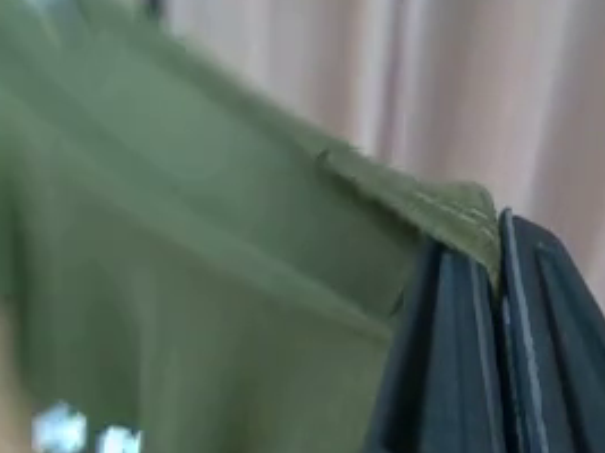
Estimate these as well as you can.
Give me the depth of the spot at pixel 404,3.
Approximately 32.7 inches.
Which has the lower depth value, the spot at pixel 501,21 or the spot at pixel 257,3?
The spot at pixel 501,21.
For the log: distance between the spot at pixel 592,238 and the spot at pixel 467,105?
Approximately 8.4 inches.
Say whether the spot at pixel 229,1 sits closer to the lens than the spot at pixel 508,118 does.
Nope.
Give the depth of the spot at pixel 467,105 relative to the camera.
Approximately 33.1 inches.
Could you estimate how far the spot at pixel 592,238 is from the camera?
Approximately 32.3 inches.
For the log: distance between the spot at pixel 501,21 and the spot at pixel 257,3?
Approximately 12.9 inches.
